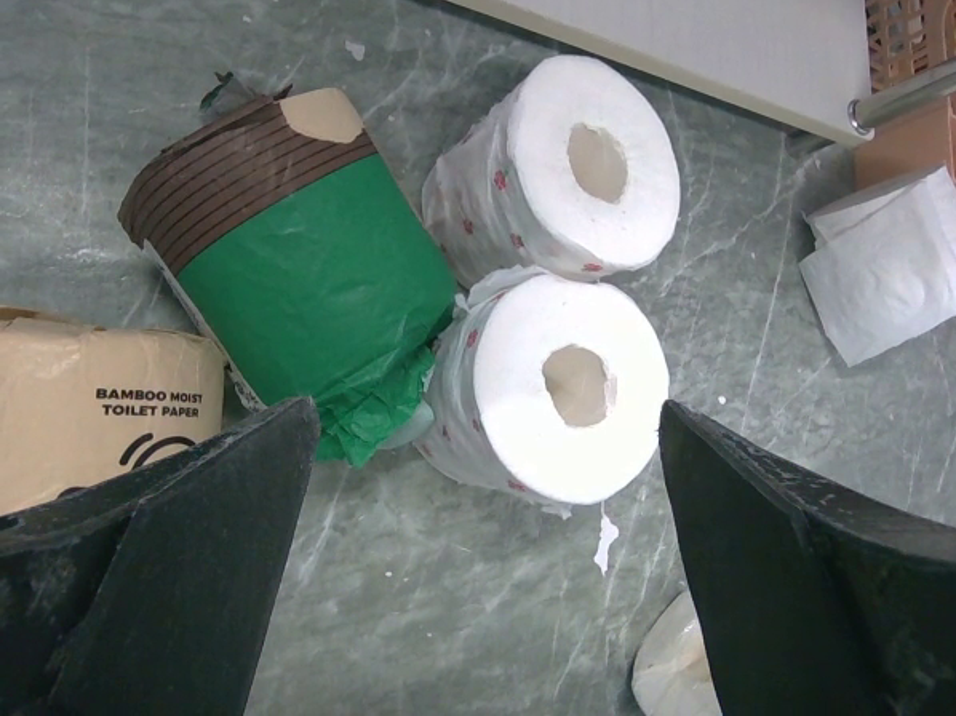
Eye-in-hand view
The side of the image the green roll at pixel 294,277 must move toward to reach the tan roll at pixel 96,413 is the left.
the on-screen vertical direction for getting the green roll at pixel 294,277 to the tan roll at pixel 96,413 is down
